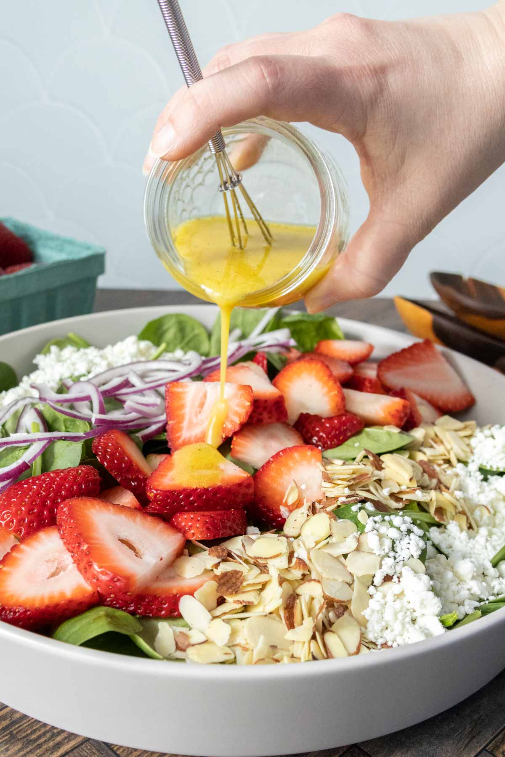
Question: Can you tell how far the toasted almond slice at (x=348, y=633) is from the camera?
Answer: About 0.324 m.

Question: Can you tell how far the glass jar at (x=272, y=194) is from the camera?
Answer: About 0.413 m.

Question: Can you tell how far the halved strawberry at (x=116, y=543) is from the camera?
Answer: About 0.342 m.

